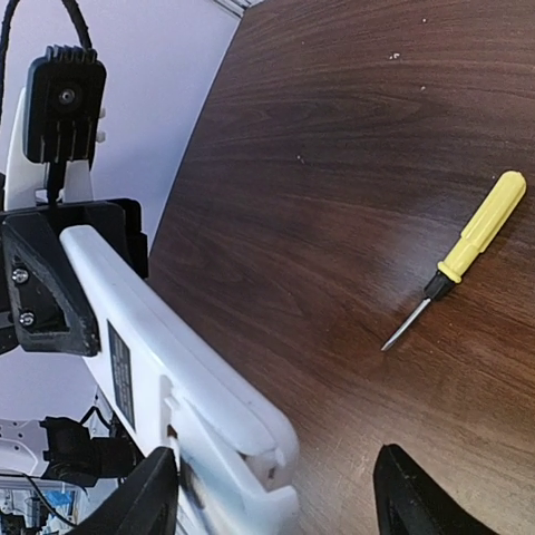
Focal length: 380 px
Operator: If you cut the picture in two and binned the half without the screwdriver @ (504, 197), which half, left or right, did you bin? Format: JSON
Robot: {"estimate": "left"}
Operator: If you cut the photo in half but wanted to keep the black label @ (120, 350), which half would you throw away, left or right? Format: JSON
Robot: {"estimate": "right"}
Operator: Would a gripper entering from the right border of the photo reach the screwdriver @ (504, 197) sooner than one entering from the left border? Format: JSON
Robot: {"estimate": "yes"}
